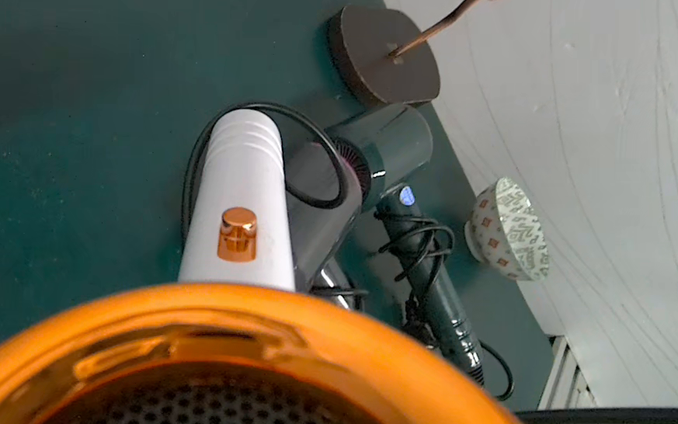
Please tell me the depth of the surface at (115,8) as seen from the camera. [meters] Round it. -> 0.34 meters
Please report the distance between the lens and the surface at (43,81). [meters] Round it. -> 0.28 meters
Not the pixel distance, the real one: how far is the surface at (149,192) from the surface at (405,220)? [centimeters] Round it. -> 24 centimeters
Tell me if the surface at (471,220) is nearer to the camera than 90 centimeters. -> yes
